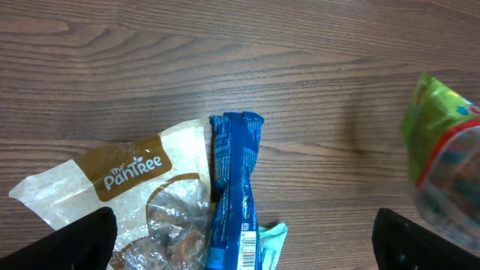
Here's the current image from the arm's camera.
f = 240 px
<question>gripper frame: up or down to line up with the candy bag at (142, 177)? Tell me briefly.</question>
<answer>You'd move down.</answer>
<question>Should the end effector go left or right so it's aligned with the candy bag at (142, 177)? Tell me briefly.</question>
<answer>left</answer>
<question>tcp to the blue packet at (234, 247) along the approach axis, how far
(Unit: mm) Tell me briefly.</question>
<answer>76 millimetres.</answer>
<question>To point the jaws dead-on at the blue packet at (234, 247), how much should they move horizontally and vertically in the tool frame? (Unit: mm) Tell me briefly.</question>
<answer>Move 5 millimetres to the left and 108 millimetres down.</answer>
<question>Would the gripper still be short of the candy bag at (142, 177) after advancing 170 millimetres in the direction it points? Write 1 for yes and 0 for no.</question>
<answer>0</answer>
